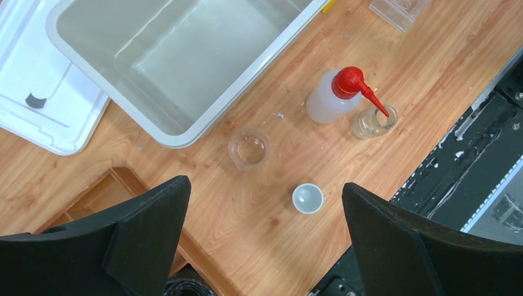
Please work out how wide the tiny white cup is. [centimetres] 4.6 cm
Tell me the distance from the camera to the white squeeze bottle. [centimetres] 32.7 cm
